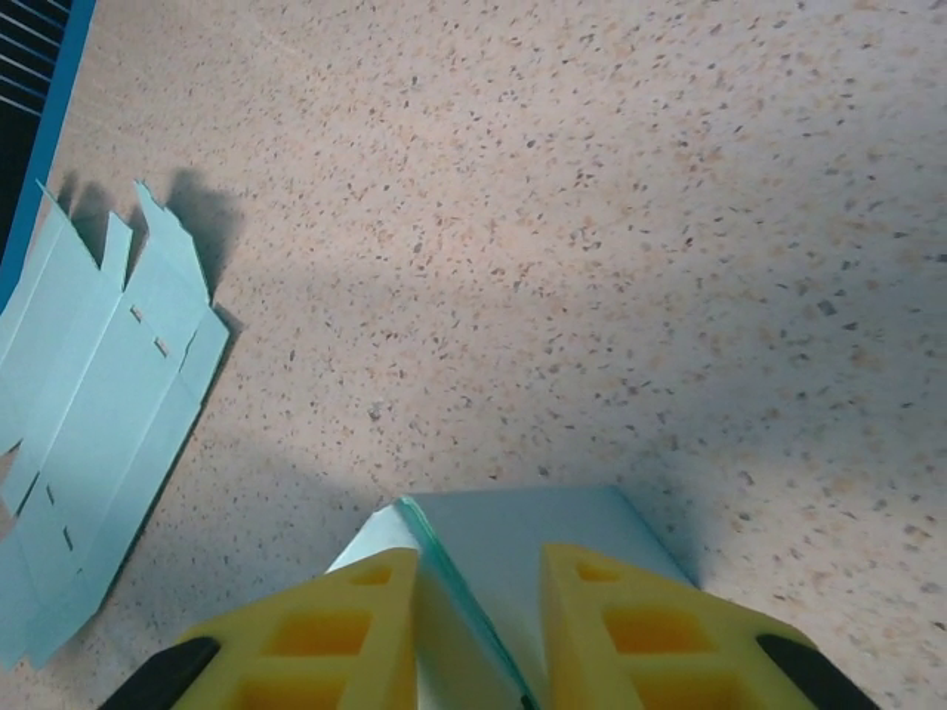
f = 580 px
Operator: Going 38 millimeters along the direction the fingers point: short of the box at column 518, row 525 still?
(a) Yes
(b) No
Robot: b
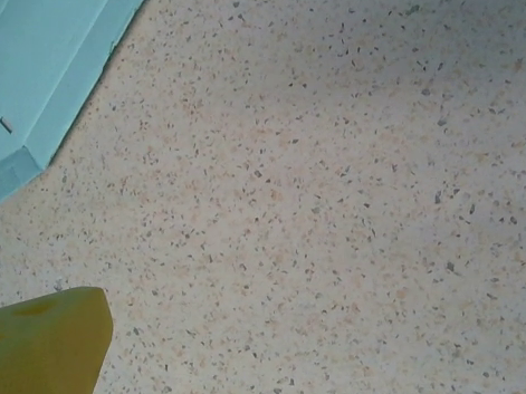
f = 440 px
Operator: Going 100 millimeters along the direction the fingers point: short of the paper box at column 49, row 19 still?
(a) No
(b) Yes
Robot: b
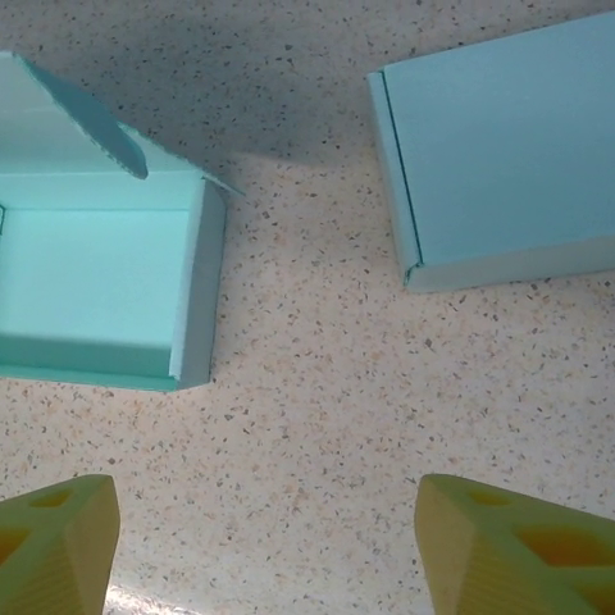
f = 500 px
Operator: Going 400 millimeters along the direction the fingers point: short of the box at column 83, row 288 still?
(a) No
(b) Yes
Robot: a
